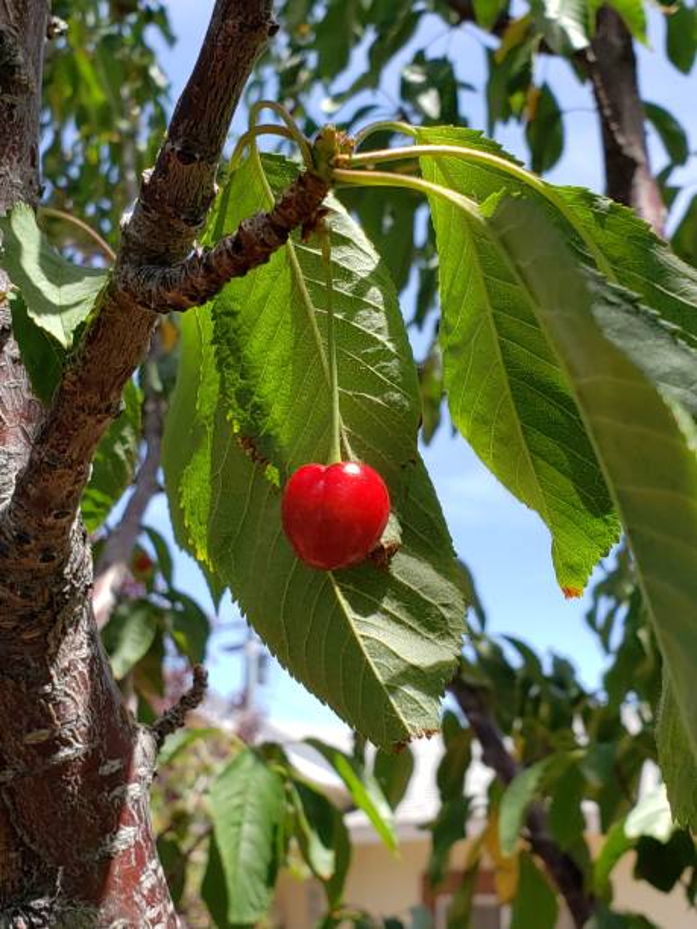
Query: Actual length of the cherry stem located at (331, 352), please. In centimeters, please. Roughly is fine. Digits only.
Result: 5
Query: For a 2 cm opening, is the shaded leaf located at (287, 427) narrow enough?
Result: no
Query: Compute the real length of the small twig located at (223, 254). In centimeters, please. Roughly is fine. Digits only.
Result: 4
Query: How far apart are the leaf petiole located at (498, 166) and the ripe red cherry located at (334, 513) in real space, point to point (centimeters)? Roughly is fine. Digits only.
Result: 7
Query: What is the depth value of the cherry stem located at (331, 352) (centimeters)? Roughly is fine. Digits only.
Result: 34
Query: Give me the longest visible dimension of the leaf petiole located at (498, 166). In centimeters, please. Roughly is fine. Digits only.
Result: 5
